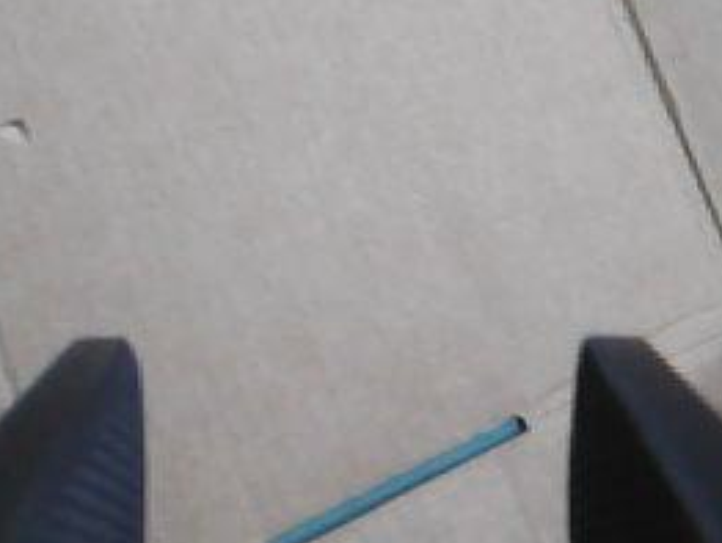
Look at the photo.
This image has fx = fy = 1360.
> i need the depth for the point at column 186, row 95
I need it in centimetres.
Measured from the camera, the point at column 186, row 95 is 27.6 centimetres away.
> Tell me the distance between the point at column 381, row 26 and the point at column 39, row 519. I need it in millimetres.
The distance of the point at column 381, row 26 from the point at column 39, row 519 is about 214 millimetres.
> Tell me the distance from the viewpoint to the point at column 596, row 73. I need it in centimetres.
The point at column 596, row 73 sits 30.5 centimetres from the camera.
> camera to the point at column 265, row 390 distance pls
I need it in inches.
Relative to the camera, the point at column 265, row 390 sits at a depth of 10.9 inches.
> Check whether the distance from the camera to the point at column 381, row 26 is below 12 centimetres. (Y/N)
N
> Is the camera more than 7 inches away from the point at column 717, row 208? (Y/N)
Y
